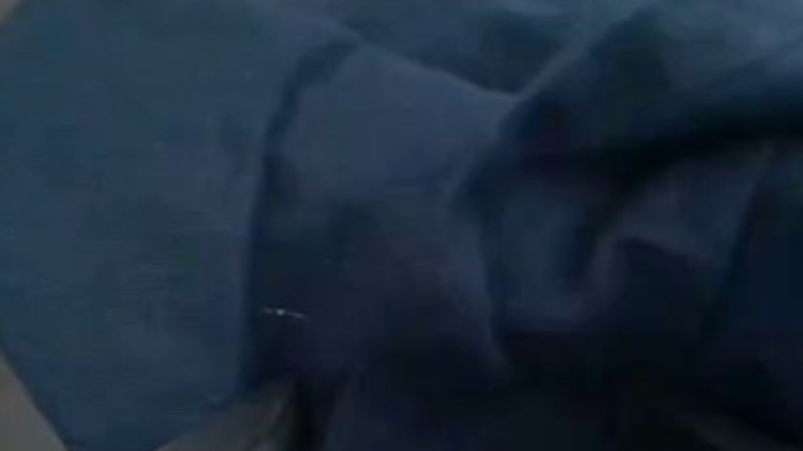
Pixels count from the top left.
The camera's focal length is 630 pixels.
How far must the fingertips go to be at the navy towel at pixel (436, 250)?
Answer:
3.0 cm
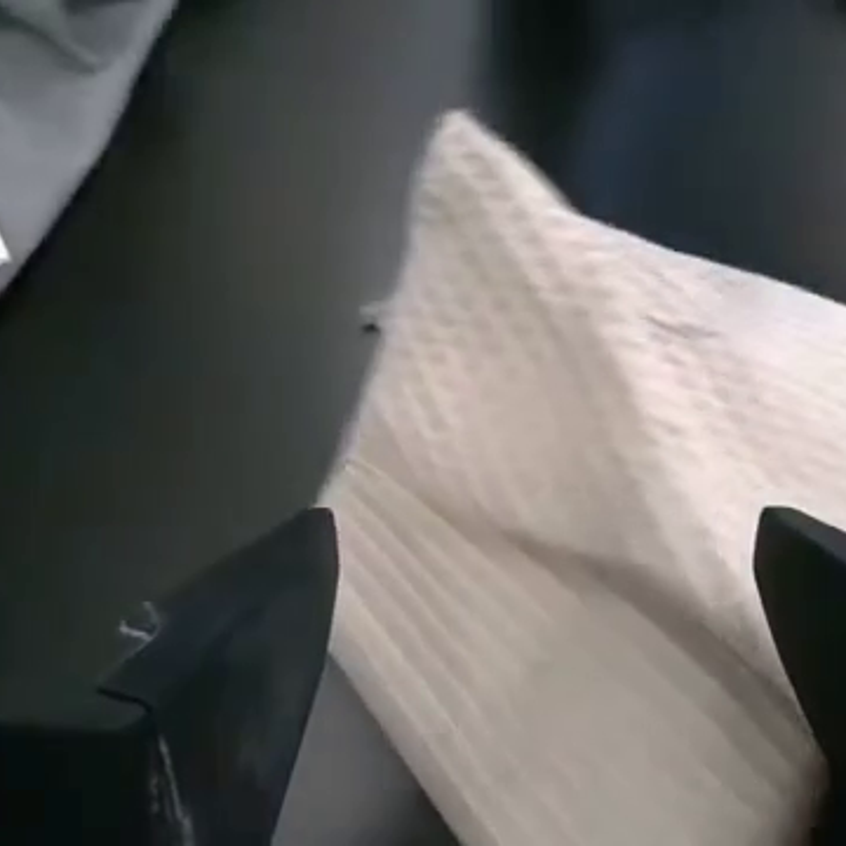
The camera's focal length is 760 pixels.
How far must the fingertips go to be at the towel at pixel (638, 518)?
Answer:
9.0 cm
